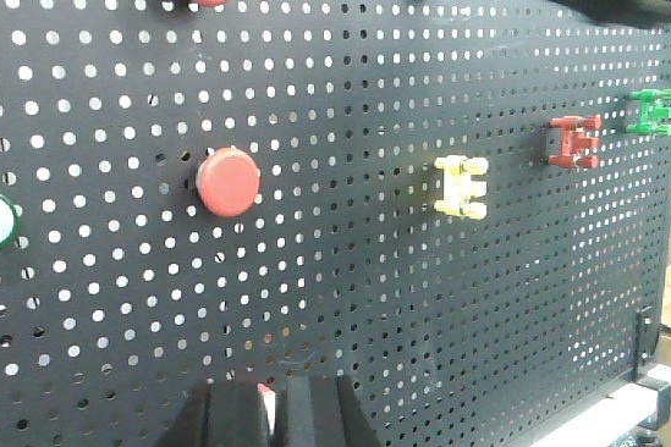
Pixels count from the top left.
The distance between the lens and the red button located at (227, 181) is 330 millimeters.
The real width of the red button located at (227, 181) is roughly 38 millimeters.
